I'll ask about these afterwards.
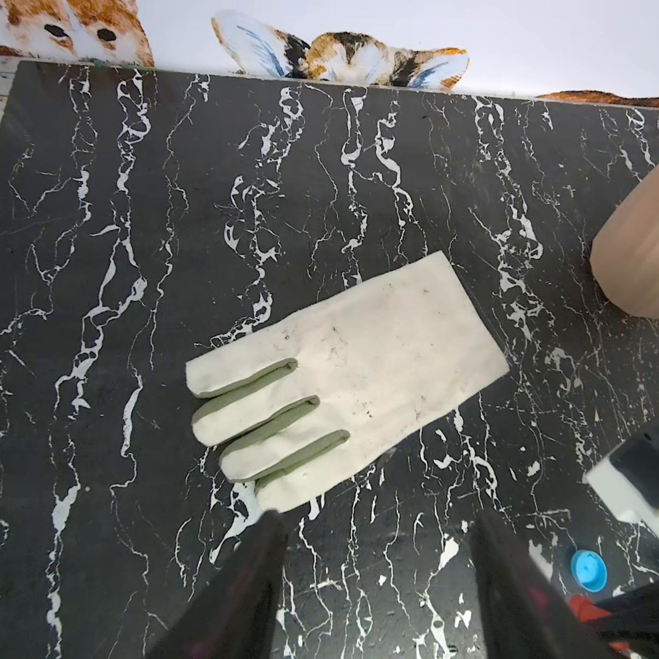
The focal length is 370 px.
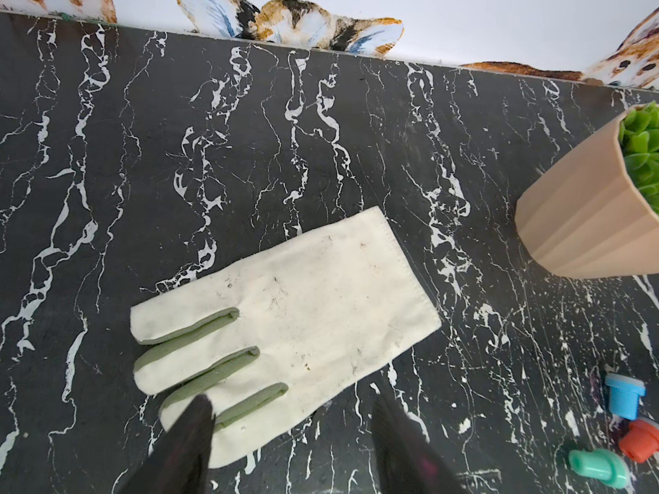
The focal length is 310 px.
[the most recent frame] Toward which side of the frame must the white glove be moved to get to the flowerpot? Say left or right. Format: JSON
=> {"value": "right"}
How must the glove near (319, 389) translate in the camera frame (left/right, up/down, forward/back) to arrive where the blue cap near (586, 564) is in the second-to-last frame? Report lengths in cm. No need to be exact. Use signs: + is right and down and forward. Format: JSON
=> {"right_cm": 22, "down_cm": 13, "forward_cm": 0}
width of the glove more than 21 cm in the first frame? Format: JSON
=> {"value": false}
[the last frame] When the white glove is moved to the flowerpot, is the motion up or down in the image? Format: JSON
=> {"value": "up"}
